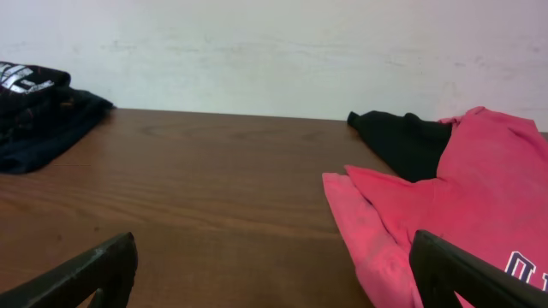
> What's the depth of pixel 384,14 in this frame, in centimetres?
Maybe 49.8 centimetres.
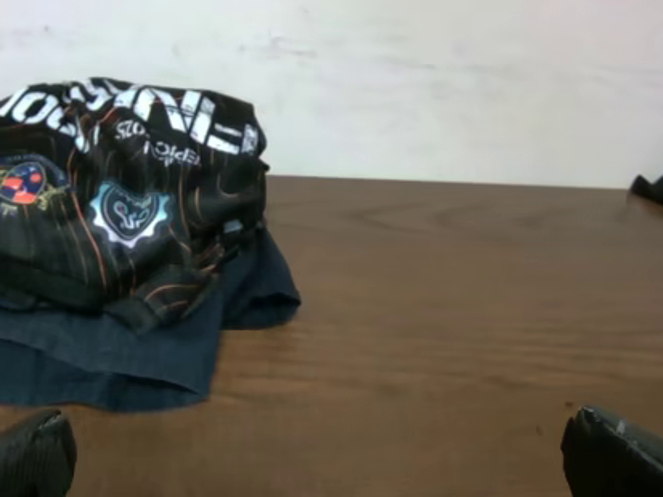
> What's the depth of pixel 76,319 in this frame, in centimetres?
Maybe 31.9 centimetres.
